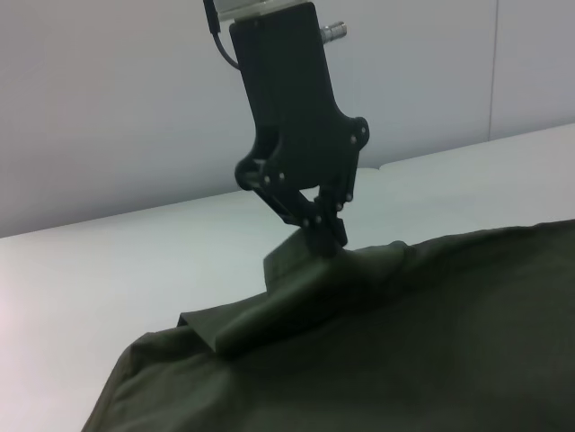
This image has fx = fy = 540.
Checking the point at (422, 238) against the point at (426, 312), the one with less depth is the point at (426, 312).
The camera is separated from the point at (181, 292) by 53.9 cm.
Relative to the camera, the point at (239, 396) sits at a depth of 37.8 cm.
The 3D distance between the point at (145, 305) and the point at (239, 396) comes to 18.2 cm.
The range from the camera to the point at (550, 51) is 91.7 cm.
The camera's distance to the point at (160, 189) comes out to 79.9 cm.
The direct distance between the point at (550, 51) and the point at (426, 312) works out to 66.7 cm.
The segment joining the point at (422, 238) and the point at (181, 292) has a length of 26.5 cm.
